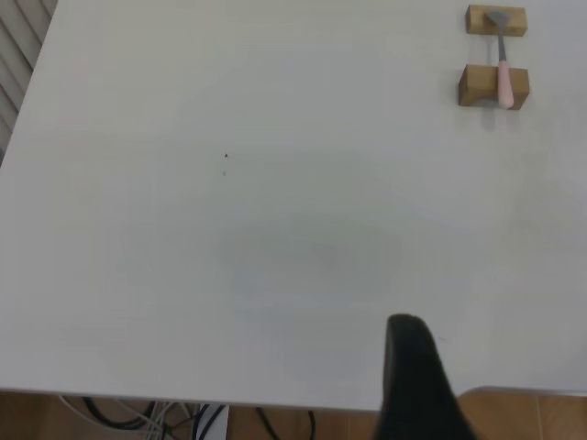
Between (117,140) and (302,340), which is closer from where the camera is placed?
(302,340)

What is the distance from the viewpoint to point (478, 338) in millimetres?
487

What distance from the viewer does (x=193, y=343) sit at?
489 millimetres

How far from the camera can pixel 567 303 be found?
1.641ft

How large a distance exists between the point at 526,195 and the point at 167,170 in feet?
1.166

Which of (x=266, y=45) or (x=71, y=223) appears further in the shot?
(x=266, y=45)

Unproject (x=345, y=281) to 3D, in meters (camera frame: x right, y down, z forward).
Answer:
(0.042, 0.051, 0.513)

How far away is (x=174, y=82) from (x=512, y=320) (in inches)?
16.58

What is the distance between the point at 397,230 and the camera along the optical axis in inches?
21.06

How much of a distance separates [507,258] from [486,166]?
0.330 ft

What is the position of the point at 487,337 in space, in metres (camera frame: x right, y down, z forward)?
(0.162, 0.096, 0.488)

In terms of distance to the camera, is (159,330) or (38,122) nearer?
(159,330)

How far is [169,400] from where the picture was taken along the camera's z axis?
472 millimetres

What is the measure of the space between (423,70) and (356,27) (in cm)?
9.6

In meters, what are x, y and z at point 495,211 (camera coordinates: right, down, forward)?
(0.188, -0.015, 0.542)

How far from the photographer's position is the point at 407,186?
0.556 m

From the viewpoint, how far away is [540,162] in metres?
0.565

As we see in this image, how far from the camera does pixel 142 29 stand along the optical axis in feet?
2.142

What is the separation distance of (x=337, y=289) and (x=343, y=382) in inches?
3.26

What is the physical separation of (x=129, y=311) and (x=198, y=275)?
6.7 cm

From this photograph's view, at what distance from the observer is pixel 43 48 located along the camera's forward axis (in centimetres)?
64.4
